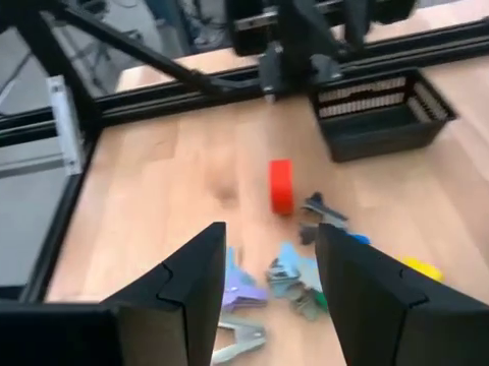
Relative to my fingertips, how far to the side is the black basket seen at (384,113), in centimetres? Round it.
right by 19
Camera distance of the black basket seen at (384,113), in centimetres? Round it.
47
